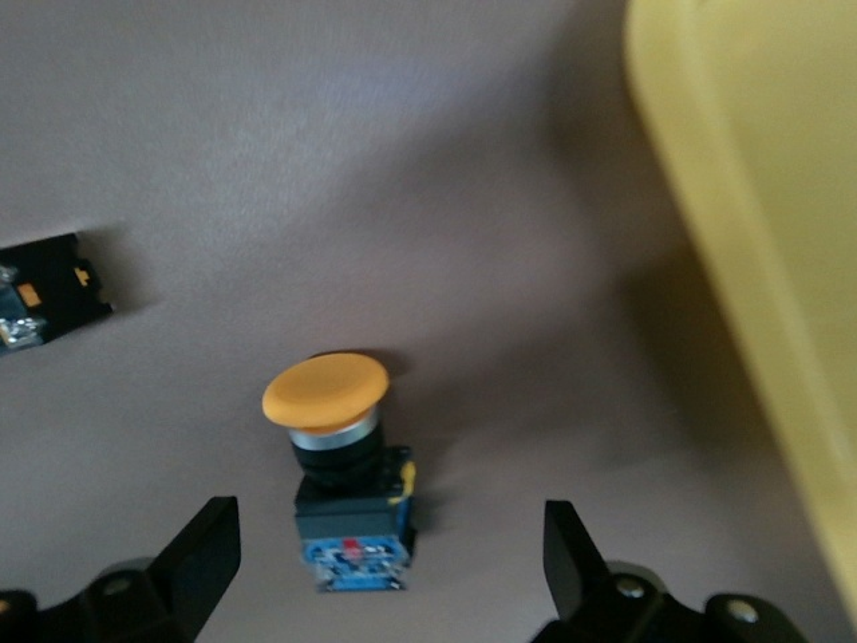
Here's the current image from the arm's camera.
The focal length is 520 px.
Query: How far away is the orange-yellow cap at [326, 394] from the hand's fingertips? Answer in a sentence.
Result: The orange-yellow cap at [326, 394] is 44 mm away.
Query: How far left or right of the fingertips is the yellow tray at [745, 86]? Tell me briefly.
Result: Roughly 100 mm right for the yellow tray at [745, 86].
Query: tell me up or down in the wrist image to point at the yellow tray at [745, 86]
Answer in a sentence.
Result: Shift up, then it points at the yellow tray at [745, 86].
